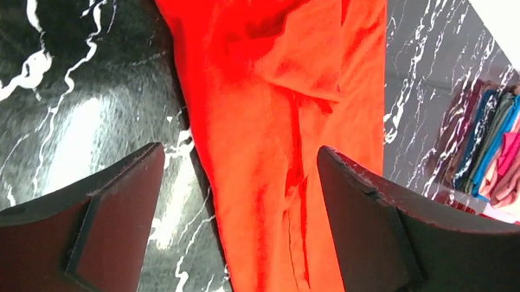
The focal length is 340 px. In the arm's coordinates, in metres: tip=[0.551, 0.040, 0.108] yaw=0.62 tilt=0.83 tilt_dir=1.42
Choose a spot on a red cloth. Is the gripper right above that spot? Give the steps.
Red cloth: at (286, 72)
Where the gripper would land: (154, 104)
Offset right in the image ≈ 0.083 m
Offset up in the image ≈ 0.018 m
Image right, in the arm's axes = (cos(yaw), sin(yaw)) = (cos(0.62), sin(0.62)) = (0.814, 0.581)
Image up, in the arm's axes = (-sin(yaw), cos(yaw)) = (-0.581, 0.814)
Move = offset right × image right + offset up × image up = 0.083 × (0.814, 0.581) + 0.018 × (-0.581, 0.814) = (0.057, 0.063) m
Goal = tip + move = (0.551, 0.040) + (0.057, 0.063) = (0.608, 0.103) m
Distance to move = √(0.057² + 0.063²) = 0.085 m
Lined up (within 0.02 m)? 0.085 ≥ 0.02, so no
